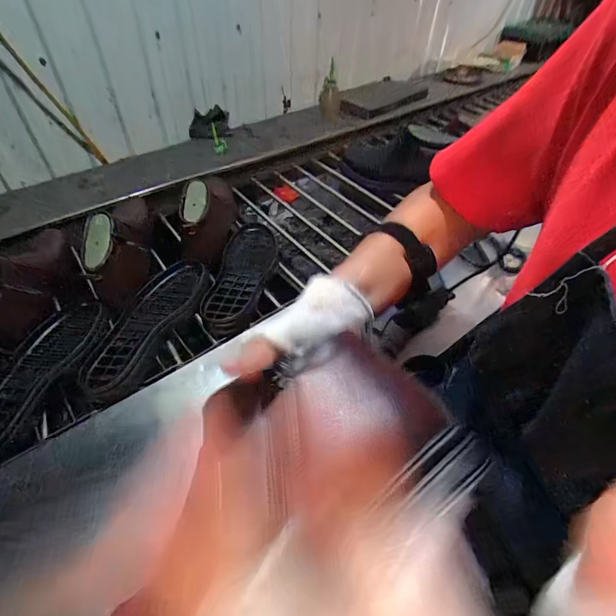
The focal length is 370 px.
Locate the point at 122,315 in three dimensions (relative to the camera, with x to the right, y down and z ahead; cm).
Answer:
(-31.2, 1.3, 62.3)

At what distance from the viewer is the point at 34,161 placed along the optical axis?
0.888 meters

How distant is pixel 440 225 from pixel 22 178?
3.241 feet

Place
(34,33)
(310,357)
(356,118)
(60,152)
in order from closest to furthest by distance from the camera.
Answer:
(310,357) → (34,33) → (60,152) → (356,118)

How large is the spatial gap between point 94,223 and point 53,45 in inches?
20.65

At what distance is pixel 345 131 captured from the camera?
105.0cm

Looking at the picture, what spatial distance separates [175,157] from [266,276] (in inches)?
19.79

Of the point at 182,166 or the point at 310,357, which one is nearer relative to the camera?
the point at 310,357

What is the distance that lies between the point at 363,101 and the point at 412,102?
0.500 ft

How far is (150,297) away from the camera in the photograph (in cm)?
65.5

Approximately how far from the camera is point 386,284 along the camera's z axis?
35.5 cm

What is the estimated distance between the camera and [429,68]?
140.3cm

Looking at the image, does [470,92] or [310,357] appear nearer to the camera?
[310,357]

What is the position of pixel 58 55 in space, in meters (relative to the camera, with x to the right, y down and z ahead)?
(-0.575, -0.581, 0.853)

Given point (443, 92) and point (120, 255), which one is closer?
point (120, 255)

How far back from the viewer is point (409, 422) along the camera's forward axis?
0.783 ft

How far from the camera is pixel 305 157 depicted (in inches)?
38.98

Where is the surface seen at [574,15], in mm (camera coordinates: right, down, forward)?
(1079, -1185, 1502)

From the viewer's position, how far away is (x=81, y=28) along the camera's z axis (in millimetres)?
853

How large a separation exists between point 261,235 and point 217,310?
0.756 ft

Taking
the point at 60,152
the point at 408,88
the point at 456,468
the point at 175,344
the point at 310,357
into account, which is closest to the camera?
the point at 456,468

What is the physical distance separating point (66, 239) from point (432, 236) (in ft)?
2.349

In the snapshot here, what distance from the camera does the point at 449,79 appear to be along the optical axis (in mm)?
1250
